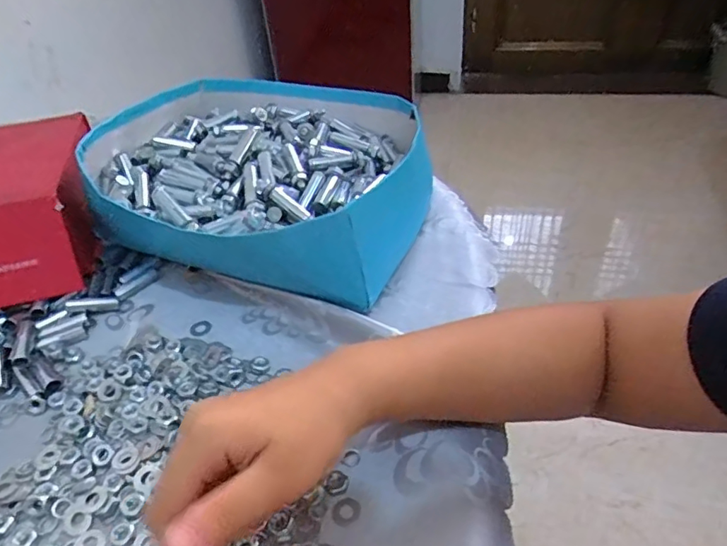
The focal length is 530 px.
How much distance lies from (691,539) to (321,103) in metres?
1.029

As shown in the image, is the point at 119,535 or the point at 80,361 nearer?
the point at 119,535

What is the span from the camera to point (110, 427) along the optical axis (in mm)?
353

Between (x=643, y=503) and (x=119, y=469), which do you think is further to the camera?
(x=643, y=503)

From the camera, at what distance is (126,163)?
50.2cm

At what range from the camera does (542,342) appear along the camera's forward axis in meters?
0.341

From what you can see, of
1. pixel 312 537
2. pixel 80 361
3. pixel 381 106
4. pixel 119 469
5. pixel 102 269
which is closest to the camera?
pixel 312 537

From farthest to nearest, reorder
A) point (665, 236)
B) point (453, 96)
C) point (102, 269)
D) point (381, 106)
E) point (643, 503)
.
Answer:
point (453, 96)
point (665, 236)
point (643, 503)
point (381, 106)
point (102, 269)

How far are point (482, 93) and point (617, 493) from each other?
2.110 m

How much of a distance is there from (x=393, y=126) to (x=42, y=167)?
0.325 metres

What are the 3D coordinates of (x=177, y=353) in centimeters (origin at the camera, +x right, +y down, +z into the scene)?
(-14.1, 6.1, 40.3)

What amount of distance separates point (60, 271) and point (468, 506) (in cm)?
36.1

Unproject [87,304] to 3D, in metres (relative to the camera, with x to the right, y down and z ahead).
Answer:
(-0.227, 0.026, 0.438)

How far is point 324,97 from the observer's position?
574mm

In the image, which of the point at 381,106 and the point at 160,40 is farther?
the point at 160,40

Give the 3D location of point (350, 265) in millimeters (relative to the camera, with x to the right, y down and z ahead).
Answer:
(-9, -6, 397)

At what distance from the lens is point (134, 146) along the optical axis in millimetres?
537

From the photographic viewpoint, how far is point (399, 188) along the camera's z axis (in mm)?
429

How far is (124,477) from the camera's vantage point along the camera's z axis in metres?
0.328

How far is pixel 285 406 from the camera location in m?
0.257

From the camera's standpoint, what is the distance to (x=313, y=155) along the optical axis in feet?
1.589

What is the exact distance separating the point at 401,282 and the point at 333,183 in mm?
101

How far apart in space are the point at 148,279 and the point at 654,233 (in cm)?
161.1
